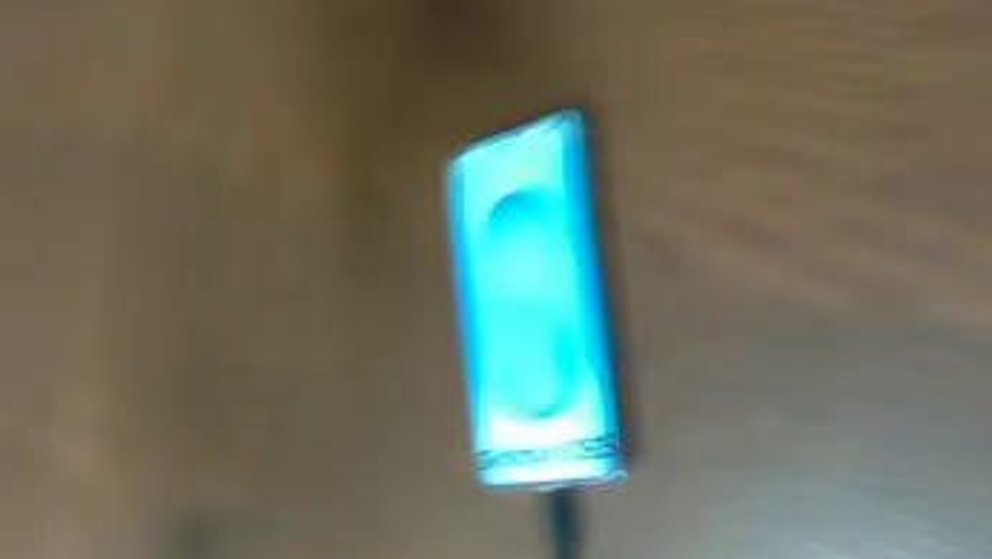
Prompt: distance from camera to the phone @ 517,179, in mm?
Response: ~383 mm

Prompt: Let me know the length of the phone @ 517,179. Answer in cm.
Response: ~14.6 cm

